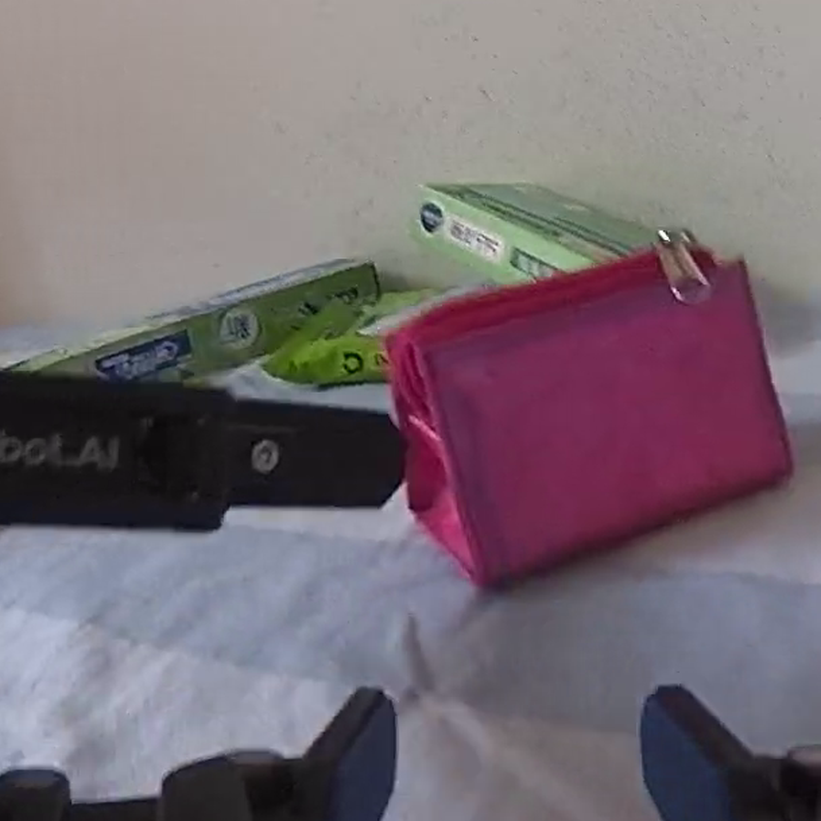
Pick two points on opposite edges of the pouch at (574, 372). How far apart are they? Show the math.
Physical span: about 7.0 cm
Edge pixels: (551, 277), (616, 545)
Span in the image = sqrt((616 - 551)^2 + (545 - 277)^2) = 276 px
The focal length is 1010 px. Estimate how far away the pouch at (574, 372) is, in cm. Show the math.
Distance = focal length * physical span / span in the image = 1010 * 7.0 / 276 = 25.6 cm
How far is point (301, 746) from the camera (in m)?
0.211
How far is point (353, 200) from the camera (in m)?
0.523
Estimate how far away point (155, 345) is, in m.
0.455
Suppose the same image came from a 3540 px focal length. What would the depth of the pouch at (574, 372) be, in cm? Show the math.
Distance = focal length * physical span / span in the image = 3540 * 7.0 / 276 = 89.8 cm
